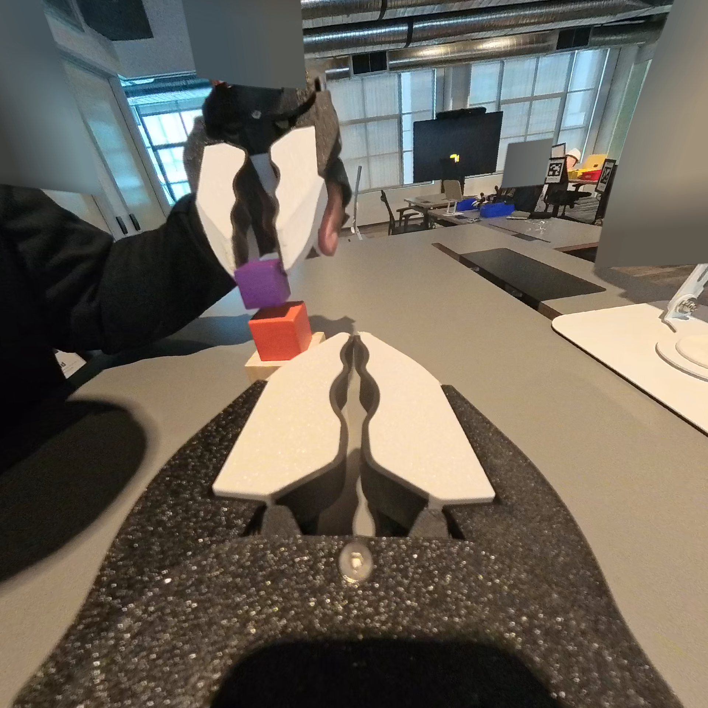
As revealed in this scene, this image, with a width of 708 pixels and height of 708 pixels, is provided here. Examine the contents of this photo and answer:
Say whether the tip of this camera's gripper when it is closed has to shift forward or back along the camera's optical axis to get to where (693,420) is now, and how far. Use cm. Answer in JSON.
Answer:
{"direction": "forward", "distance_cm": 6.0}

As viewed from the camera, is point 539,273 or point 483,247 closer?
point 539,273

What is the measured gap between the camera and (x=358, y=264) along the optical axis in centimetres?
62.4

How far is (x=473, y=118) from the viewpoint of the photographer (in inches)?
192.16

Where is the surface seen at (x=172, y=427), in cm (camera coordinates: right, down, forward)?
(-16.3, 6.5, 26.6)

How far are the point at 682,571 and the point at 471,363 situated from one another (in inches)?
7.19

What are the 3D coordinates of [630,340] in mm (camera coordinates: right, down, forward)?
(267, -13, 287)

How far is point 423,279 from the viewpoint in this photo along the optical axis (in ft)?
1.648

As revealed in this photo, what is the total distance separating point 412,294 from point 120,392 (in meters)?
0.389

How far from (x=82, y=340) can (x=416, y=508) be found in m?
0.420

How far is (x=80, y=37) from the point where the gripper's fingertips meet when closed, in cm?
434.1

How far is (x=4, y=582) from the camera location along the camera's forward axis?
17.0 cm

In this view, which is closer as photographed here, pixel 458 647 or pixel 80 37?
pixel 458 647

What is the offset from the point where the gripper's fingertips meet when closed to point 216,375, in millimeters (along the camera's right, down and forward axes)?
(-151, 34, 184)

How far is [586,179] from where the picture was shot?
163.61 inches

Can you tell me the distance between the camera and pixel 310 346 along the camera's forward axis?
178 millimetres

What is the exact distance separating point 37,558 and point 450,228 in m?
0.918

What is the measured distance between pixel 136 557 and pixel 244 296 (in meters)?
0.117

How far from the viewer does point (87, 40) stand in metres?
2.660

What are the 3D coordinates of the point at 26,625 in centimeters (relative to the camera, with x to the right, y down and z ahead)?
(-16.6, 13.8, 15.1)

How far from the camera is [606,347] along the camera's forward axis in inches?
11.14

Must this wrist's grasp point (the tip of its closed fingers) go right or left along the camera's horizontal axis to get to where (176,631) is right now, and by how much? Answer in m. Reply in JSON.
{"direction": "left", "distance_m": 0.024}

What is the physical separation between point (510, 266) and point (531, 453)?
0.407 metres

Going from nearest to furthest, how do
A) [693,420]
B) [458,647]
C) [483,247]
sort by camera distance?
[458,647], [693,420], [483,247]

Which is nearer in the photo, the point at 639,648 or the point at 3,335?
the point at 639,648

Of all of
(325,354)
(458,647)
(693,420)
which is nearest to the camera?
(458,647)

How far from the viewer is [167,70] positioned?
10.487ft
